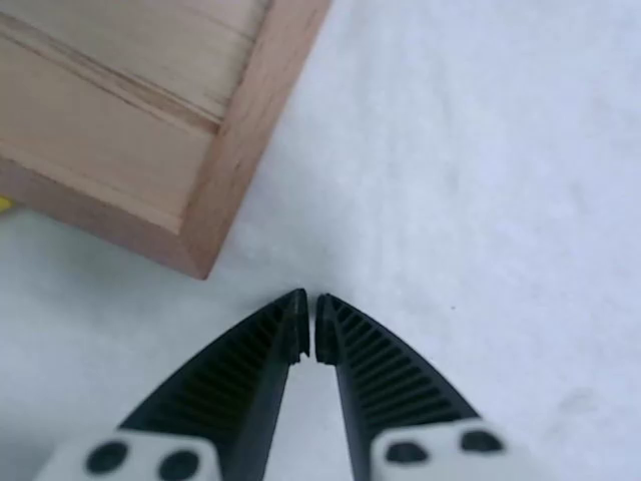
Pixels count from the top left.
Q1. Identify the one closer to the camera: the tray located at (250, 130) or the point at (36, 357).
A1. tray located at (250, 130)

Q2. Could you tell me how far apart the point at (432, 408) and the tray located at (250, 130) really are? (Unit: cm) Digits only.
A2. 6.9

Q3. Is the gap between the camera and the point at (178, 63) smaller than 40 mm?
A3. no

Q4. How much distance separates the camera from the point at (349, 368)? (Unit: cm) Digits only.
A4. 9.7

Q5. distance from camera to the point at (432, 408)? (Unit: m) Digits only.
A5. 0.083

